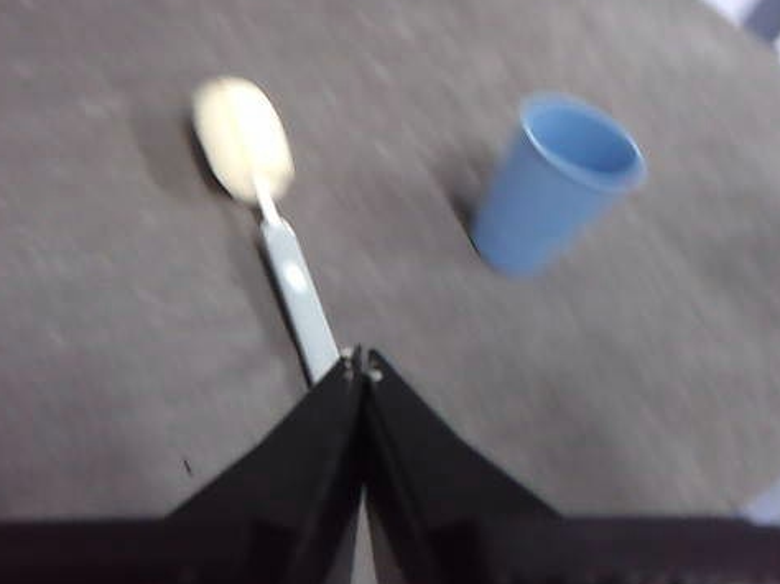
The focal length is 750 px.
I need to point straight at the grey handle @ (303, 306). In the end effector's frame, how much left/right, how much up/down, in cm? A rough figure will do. 3cm left, then 12cm down
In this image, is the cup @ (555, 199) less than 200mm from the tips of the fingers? No
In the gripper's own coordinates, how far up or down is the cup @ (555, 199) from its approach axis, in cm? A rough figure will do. 7cm down
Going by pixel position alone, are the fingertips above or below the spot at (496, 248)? Below
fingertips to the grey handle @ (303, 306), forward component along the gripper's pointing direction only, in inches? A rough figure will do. Roughly 11in
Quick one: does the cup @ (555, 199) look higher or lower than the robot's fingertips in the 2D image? Higher
